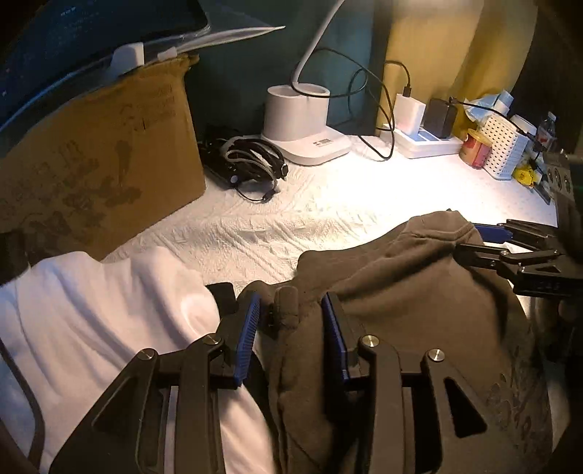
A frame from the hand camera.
the surface at (320, 76) z-depth - 236 mm
farther from viewpoint the surface at (118, 162) vs the surface at (308, 388) - the surface at (118, 162)
greater camera distance (the surface at (348, 207), the surface at (446, 120)) - the surface at (446, 120)
the surface at (426, 80) range from camera - 237 mm
